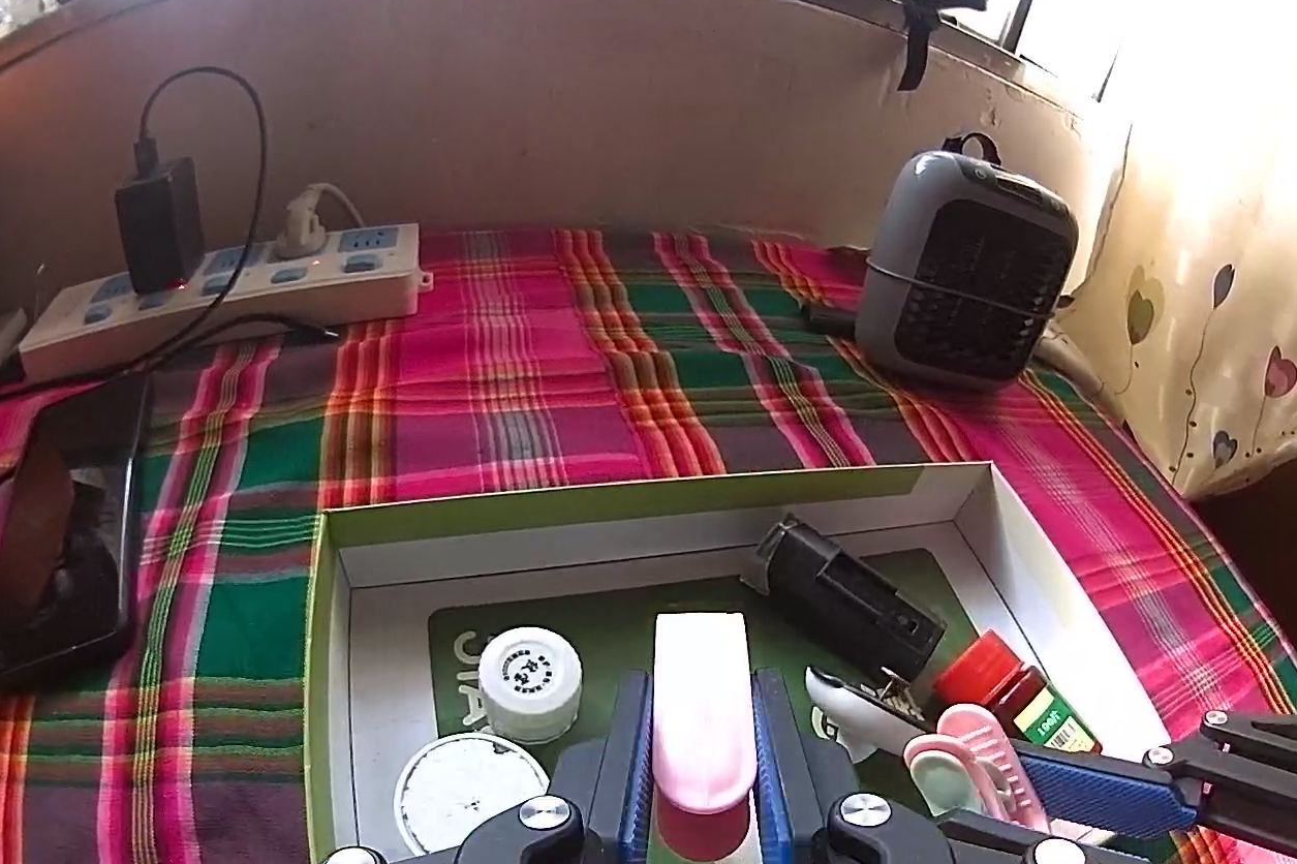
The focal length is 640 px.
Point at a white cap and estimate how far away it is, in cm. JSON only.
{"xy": [531, 686], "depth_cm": 15.4}
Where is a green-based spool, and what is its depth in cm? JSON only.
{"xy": [464, 795], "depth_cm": 11.7}
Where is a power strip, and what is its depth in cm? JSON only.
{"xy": [251, 305], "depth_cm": 25.2}
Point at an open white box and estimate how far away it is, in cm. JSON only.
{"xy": [655, 490], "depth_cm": 19.3}
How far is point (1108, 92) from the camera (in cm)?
40.9
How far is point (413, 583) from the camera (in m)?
0.188
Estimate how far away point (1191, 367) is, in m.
0.443
